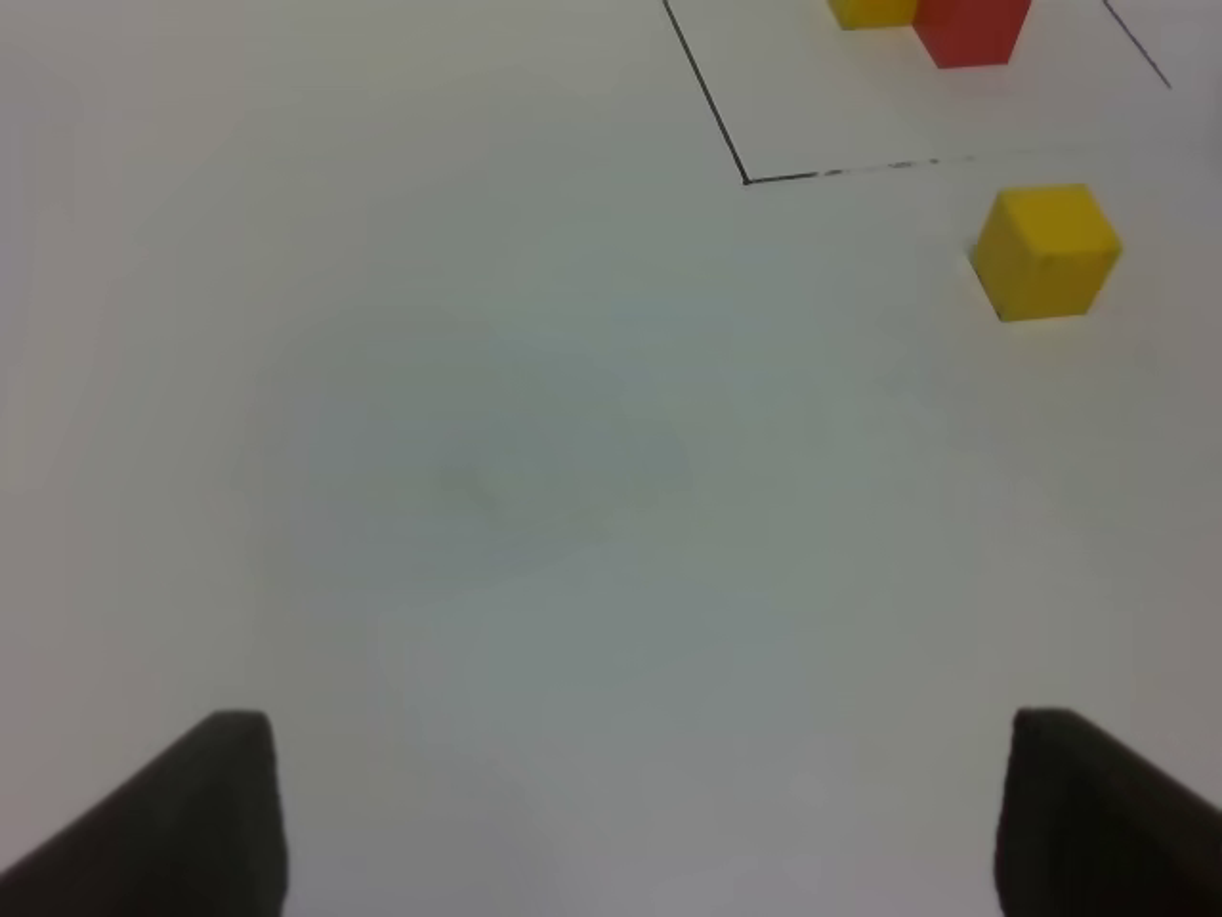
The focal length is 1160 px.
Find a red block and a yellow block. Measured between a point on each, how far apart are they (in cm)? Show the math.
Red block: at (965, 33), depth ≈ 57.8 cm
Yellow block: at (1045, 253), depth ≈ 45.9 cm
Offset across the image ≈ 12.9 cm
Depth offset = 57.8 - 45.9 = 11.9 cm
Straight-line distance = √(offset across the image² + depth offset²) = √(12.9² + 11.9²) = 17.6 cm
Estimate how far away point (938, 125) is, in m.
0.559
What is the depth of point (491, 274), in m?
0.492
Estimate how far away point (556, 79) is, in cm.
57.0
